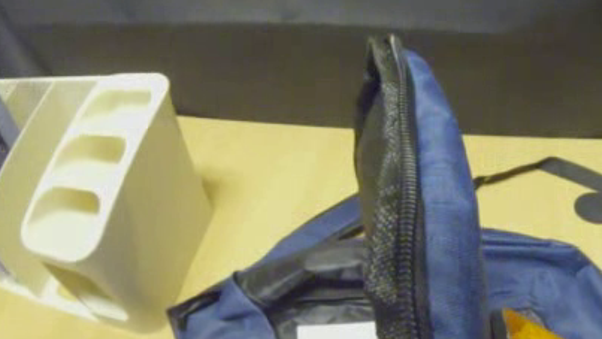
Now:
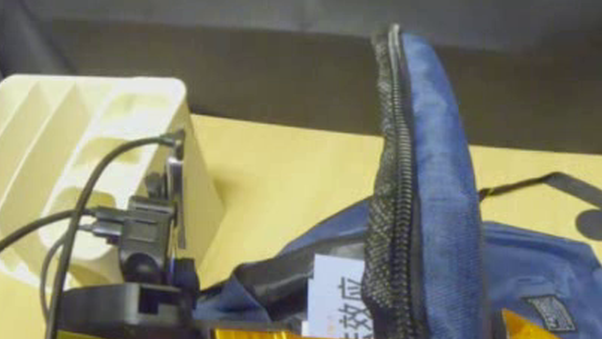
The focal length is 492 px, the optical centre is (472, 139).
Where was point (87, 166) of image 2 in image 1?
[69, 166]
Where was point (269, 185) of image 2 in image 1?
[258, 183]
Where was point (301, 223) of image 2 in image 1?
[292, 219]
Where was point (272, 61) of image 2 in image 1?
[256, 56]
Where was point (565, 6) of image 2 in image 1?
out of view
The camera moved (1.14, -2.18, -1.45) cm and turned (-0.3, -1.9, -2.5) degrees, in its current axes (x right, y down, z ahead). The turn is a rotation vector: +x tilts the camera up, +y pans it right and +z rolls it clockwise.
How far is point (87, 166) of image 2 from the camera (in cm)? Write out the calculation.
Match in image 1: (69, 166)
Lens distortion: too large to triangulate
Depth by eye: about 38.1 cm
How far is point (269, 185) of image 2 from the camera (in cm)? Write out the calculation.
Match in image 1: (258, 183)
Lens distortion: too large to triangulate
Depth by eye: about 61.1 cm
